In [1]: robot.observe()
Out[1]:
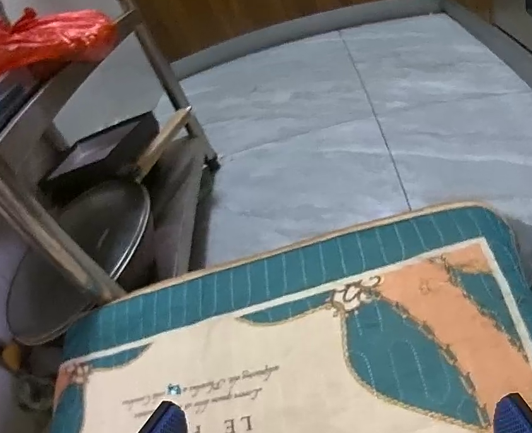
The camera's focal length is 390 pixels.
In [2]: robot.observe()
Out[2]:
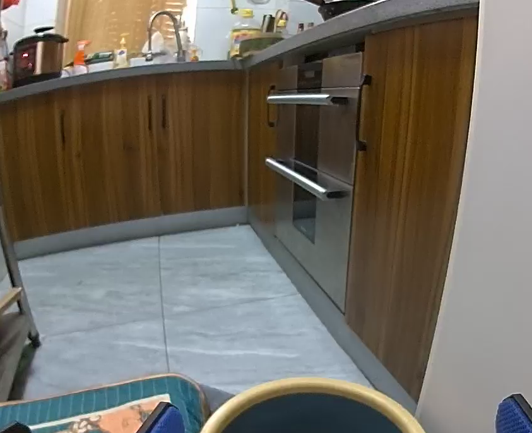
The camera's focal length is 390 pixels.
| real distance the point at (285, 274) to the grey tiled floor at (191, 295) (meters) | 0.341 |
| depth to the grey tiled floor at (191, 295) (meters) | 1.239 |
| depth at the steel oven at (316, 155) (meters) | 0.971 |
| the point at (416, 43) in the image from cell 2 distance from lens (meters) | 0.542 |
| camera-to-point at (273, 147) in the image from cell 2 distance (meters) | 1.350 |
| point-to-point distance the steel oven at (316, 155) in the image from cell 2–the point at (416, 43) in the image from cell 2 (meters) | 0.458 |
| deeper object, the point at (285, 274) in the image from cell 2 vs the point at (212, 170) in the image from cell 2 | point at (212, 170) in the image from cell 2 |
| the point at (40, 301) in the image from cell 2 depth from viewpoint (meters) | 1.233 |
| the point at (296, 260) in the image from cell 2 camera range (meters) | 1.217 |
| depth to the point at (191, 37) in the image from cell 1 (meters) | 1.469 |
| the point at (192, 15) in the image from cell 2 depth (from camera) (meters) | 2.012 |
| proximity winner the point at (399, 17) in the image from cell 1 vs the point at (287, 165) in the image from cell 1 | point at (287, 165) in the image from cell 1 |
